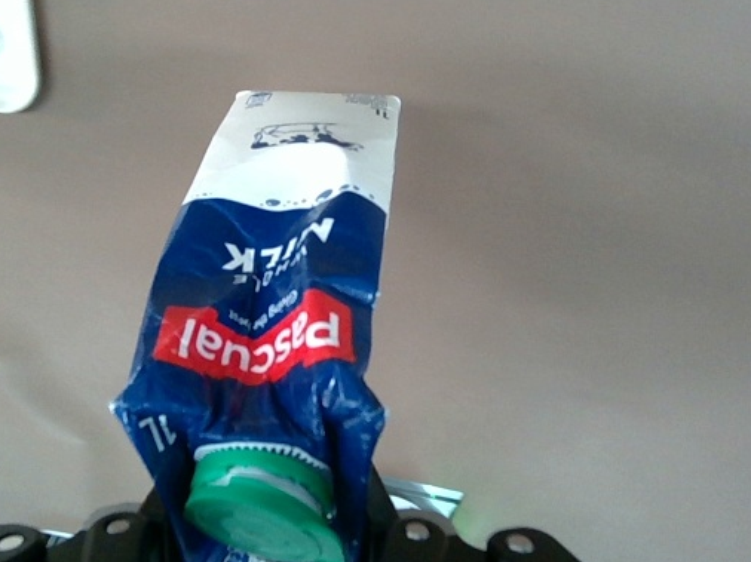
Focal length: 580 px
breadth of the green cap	2.9 cm
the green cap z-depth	11.2 cm
